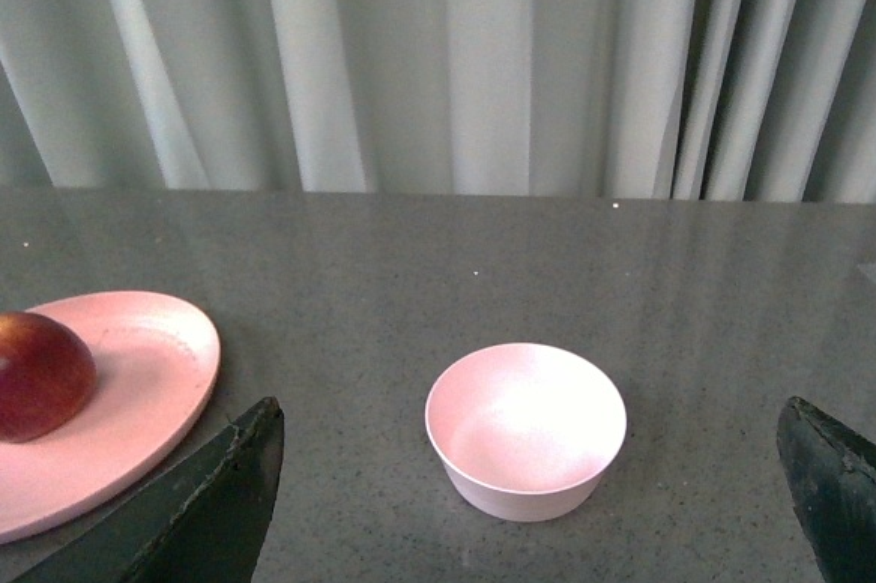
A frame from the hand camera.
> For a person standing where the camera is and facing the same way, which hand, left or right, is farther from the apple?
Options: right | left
right
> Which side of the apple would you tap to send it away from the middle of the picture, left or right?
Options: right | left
right
